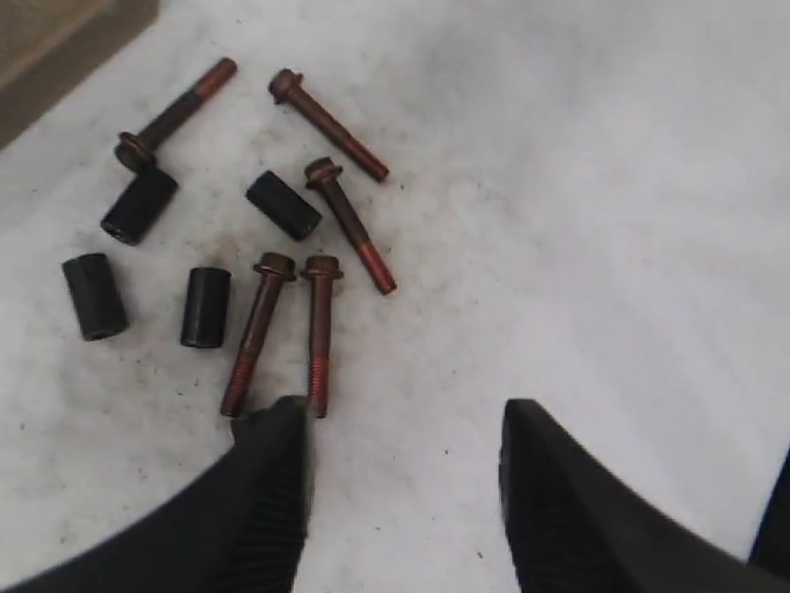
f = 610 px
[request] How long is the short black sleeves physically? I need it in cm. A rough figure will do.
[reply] 3 centimeters
